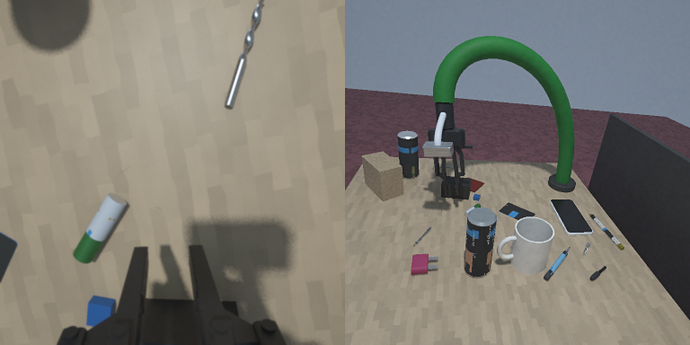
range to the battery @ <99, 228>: 0.179m
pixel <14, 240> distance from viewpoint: 0.203m
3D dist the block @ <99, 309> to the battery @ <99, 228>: 0.061m
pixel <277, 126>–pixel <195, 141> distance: 0.053m
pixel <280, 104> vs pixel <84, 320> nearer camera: pixel <280, 104>
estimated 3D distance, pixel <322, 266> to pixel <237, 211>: 0.066m
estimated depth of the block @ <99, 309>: 0.191m
